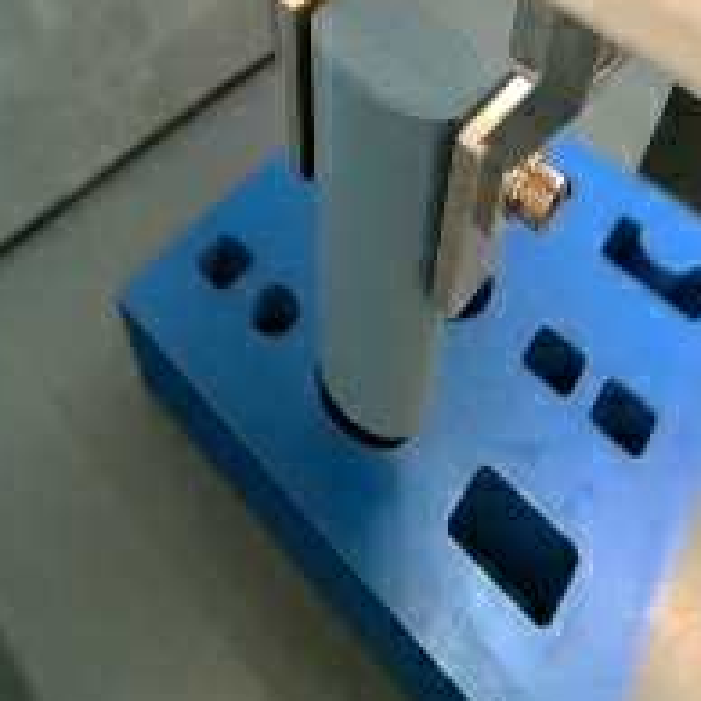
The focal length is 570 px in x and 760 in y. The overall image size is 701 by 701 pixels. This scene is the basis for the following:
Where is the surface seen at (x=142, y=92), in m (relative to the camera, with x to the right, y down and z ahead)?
(-0.139, -0.129, 0.371)

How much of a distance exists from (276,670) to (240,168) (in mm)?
239

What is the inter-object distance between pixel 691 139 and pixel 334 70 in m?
0.34

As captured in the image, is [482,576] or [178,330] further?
[178,330]

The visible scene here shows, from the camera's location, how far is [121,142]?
364mm

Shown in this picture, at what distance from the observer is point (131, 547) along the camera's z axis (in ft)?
0.83

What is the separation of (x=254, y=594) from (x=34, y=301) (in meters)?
0.18

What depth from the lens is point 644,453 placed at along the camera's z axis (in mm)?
231

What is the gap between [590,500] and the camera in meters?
0.22

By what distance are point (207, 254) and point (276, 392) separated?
72mm

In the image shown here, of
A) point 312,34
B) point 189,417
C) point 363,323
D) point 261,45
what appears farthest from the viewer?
point 261,45

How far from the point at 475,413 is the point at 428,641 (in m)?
0.07

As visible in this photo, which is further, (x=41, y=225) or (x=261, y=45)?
(x=261, y=45)

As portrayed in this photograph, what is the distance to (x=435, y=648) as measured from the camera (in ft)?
0.63

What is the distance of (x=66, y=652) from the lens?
0.762ft

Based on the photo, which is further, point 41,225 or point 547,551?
point 41,225

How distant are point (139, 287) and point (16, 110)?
147 mm

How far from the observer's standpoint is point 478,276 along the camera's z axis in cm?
13.7

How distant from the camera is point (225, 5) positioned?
1.326ft

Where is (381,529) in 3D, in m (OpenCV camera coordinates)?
(0.011, 0.049, 0.210)

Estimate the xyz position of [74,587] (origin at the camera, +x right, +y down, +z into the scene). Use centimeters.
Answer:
(-11.9, 7.6, 24.5)

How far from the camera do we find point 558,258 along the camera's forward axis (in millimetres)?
279

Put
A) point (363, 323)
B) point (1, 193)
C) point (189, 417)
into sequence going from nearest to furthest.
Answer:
point (363, 323)
point (189, 417)
point (1, 193)
